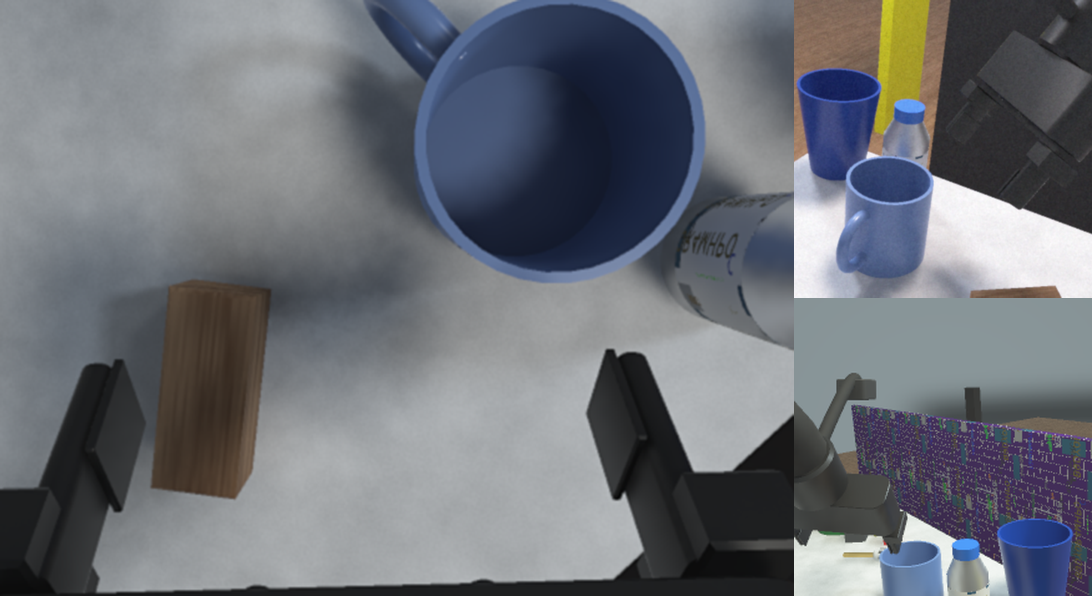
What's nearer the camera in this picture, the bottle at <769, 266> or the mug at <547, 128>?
The bottle.
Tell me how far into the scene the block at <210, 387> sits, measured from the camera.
0.249 meters.
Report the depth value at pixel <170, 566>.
0.290 meters.
